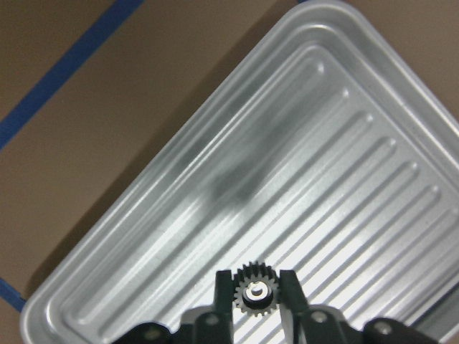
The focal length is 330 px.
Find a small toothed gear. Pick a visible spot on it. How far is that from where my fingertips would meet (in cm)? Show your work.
Where the fingertips would meet: at (255, 292), depth ≈ 16.0 cm
Small toothed gear: at (255, 281), depth ≈ 14.5 cm
Forward = object depth − fingertip depth = 14.5 − 16.0 = -1.5 cm
Right of the fingertips ≈ -0.1 cm
Down from the fingertips ≈ -1.0 cm
Straight-line distance = √(forward² + right² + down²) = √((-1.5)² + (-0.1)² + (-1.0)²) = 1.8 cm
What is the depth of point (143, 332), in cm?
10.5
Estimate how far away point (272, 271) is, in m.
0.151
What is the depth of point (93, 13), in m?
0.171
